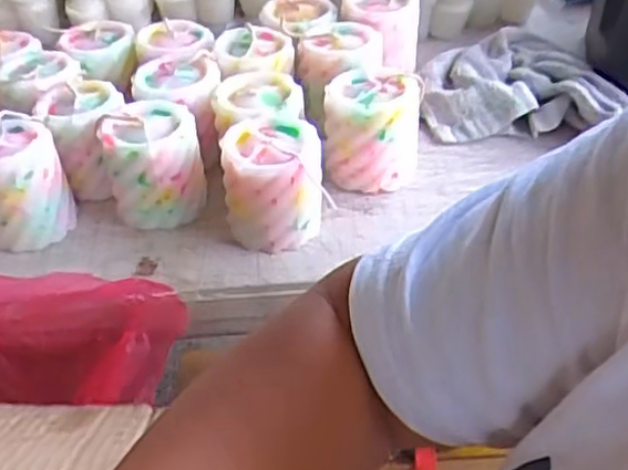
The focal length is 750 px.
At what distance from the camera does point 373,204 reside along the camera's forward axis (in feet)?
1.868

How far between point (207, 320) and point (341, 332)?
0.219 m

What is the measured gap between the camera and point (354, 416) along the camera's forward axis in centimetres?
31.7

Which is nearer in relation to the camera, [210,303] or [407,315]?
[407,315]

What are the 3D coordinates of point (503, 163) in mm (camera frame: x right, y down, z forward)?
(149, -57, 616)

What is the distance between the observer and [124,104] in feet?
1.801

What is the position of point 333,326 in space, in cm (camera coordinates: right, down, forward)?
(0.8, 4.0, 32.0)

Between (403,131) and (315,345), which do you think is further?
(403,131)

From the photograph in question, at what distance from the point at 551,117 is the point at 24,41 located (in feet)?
1.487

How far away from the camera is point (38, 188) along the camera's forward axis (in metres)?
0.518

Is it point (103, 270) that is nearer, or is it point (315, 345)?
point (315, 345)

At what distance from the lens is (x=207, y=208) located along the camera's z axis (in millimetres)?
548

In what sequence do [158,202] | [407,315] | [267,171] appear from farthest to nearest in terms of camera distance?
[158,202] > [267,171] > [407,315]

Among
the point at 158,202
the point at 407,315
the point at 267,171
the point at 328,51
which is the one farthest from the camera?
the point at 328,51

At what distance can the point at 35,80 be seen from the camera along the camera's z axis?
1.944 feet

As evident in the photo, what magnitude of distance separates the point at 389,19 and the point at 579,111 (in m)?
0.176

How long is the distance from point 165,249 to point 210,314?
6.0 cm

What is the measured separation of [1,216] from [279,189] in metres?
0.205

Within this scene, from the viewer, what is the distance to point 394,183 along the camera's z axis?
1.889 feet

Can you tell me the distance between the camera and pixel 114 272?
0.522m

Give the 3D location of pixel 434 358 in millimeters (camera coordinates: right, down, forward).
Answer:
(45, 48, 288)

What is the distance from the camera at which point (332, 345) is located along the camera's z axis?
315 mm

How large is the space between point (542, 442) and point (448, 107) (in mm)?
414
